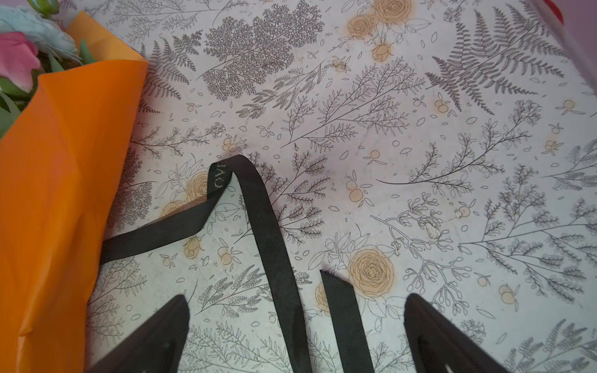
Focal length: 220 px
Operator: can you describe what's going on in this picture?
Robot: a bouquet in bright wrapping lies at the left on a cloth or paper printed with leaves, branches and flowers. a dark ribbon trails out from it across the middle. two dark, blurry gripper fingers poke in from the bottom.
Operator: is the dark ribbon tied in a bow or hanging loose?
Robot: it's loose, with its tails trailing across the patterned surface.
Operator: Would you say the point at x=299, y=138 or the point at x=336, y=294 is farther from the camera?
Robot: point at x=299, y=138
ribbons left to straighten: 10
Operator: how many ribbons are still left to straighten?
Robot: there are 10 ribbons left to straighten.
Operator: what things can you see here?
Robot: there's a bouquet in orange wrapping, a dark ribbon, a surface with a plant print, and two dark gripper fingers.
